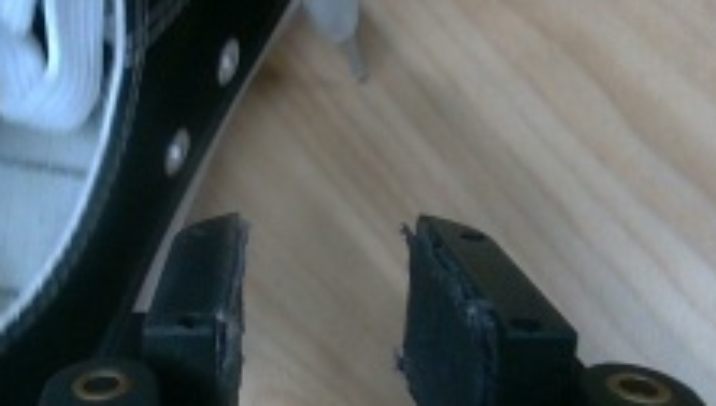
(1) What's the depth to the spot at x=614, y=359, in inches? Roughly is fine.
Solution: Approximately 7 in
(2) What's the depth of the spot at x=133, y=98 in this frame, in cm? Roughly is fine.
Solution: Approximately 12 cm
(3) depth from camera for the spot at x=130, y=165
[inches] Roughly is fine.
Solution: Approximately 4 in
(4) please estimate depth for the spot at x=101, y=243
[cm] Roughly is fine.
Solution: Approximately 11 cm
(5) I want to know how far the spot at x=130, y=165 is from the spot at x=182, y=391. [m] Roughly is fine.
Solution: Approximately 0.05 m
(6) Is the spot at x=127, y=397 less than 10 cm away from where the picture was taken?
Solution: Yes
